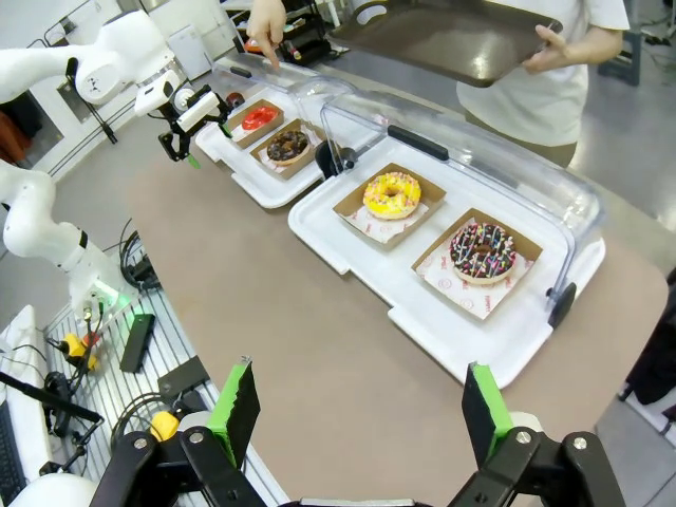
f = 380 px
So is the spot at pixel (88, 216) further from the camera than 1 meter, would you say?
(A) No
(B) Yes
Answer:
(B) Yes
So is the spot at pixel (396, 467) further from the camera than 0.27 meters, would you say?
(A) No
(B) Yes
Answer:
(B) Yes
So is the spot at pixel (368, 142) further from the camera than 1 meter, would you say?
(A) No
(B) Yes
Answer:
(A) No
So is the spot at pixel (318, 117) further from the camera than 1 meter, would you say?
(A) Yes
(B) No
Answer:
(B) No
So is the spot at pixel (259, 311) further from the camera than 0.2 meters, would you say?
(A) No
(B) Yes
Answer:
(B) Yes
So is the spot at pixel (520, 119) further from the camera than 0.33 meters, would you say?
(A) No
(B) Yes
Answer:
(B) Yes
